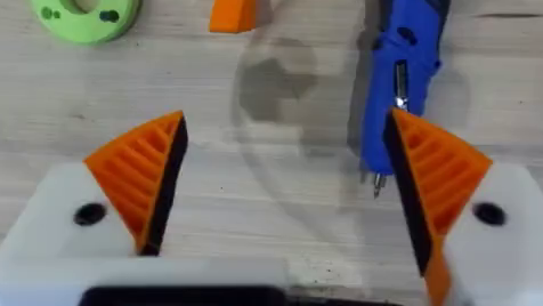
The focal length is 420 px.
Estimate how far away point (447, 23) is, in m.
0.35
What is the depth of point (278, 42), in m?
0.36
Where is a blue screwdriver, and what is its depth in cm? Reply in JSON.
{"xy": [412, 18], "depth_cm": 31.3}
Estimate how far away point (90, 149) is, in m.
0.40
